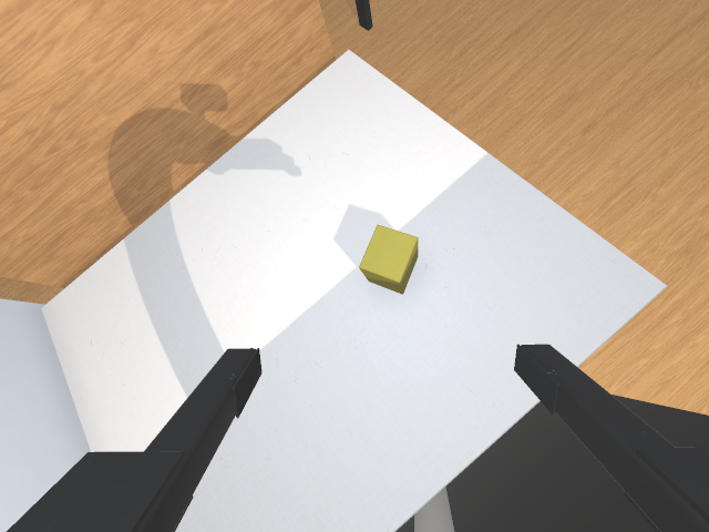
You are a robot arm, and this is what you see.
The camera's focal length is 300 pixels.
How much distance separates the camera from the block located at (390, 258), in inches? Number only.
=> 15.2
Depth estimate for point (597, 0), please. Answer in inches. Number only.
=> 60.7
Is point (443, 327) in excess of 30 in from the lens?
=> Nope
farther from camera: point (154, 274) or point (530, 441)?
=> point (530, 441)
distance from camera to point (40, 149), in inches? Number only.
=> 19.4
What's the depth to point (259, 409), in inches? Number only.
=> 17.7
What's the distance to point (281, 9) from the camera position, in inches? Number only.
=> 22.5
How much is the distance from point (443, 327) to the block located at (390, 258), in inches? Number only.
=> 5.3
